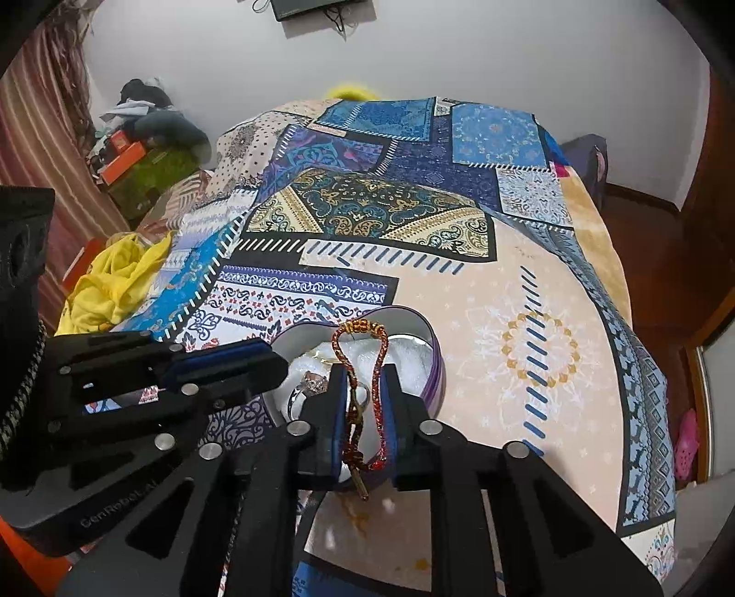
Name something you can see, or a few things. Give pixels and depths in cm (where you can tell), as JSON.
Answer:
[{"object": "patchwork bedspread", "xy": [505, 256], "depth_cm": 20.2}, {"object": "red-gold cord bracelet", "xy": [342, 348]}]

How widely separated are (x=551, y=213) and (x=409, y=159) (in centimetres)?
27.6

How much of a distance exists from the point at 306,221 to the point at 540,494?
25.9 cm

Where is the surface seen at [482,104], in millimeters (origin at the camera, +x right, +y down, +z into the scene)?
(280, -446, 476)

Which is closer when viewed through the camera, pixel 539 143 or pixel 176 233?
pixel 539 143

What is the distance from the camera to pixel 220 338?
0.704ft

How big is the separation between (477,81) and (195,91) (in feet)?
4.75

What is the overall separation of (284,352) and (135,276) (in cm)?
48.6

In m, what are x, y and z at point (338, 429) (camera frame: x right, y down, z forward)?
(-0.006, 0.037, 0.078)

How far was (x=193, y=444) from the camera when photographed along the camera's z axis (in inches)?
2.87

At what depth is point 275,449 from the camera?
66mm

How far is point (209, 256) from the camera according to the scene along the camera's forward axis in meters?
0.26

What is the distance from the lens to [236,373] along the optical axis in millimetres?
111

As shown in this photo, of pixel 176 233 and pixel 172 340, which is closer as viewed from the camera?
pixel 172 340

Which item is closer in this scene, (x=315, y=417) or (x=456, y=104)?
(x=315, y=417)

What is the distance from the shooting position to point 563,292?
171 mm

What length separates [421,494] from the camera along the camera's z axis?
113mm

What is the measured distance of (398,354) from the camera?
155 mm
